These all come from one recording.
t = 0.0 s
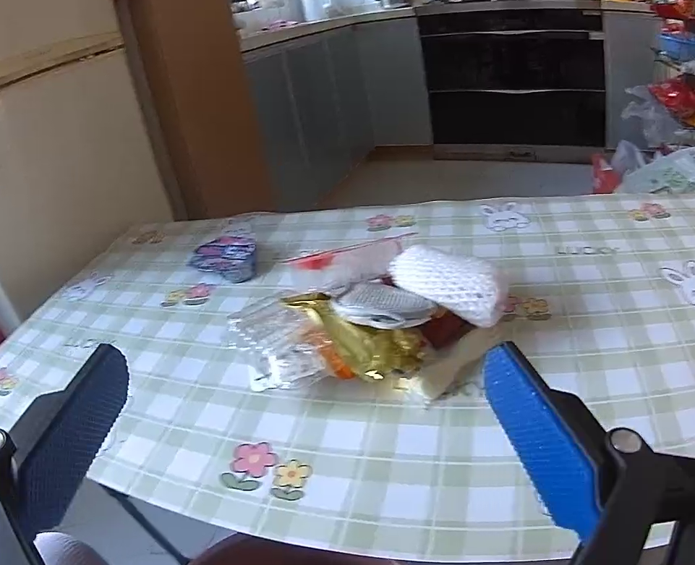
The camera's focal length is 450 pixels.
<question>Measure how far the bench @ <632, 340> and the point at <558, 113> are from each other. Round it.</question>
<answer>184 centimetres</answer>
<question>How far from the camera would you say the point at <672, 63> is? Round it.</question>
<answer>110 centimetres</answer>
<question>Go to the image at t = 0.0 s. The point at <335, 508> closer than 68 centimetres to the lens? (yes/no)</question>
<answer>yes</answer>
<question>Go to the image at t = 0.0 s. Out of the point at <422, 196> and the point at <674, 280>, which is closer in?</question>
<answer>the point at <674, 280></answer>
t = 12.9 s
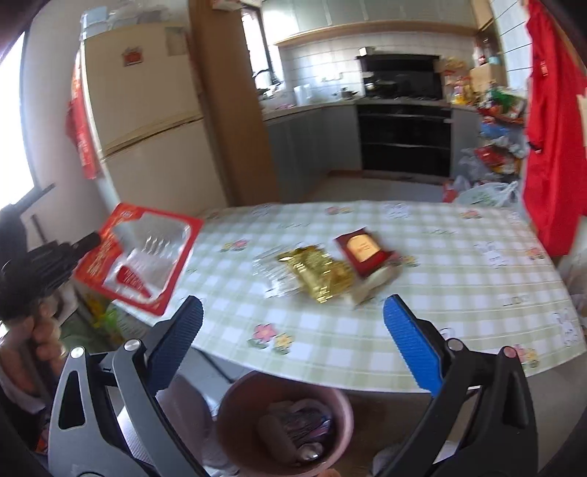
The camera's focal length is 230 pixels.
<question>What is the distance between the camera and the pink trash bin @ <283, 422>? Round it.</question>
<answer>42 centimetres</answer>
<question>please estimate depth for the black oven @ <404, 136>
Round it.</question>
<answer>175 centimetres</answer>
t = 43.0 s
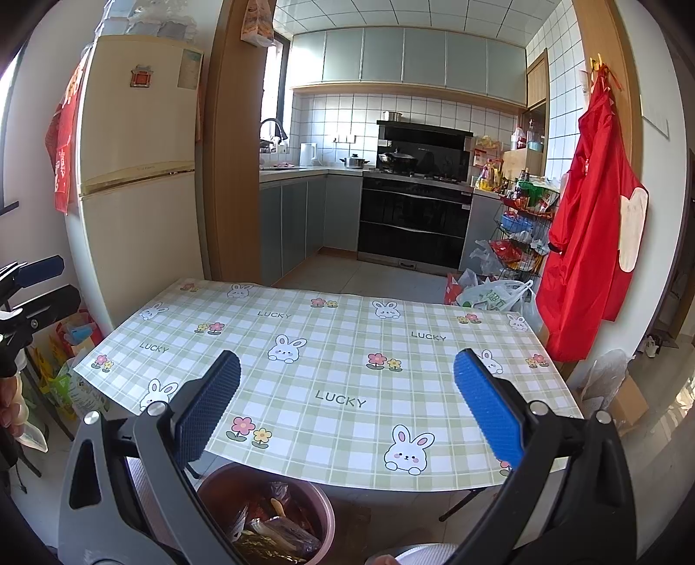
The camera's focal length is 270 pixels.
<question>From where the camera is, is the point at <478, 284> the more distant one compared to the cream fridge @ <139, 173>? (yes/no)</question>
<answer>yes</answer>
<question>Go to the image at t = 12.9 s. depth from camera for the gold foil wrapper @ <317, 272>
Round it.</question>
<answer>38 centimetres</answer>
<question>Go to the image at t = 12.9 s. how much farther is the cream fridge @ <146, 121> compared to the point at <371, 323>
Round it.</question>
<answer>27 centimetres</answer>
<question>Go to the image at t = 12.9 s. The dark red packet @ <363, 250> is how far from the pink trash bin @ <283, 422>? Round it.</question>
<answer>47 centimetres</answer>
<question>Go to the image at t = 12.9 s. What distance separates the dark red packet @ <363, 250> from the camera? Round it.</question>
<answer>48 centimetres</answer>
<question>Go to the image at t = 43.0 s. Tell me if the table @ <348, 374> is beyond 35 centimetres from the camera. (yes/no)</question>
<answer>yes</answer>
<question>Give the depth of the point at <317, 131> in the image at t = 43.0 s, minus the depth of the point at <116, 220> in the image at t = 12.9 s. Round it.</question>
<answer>236 centimetres</answer>
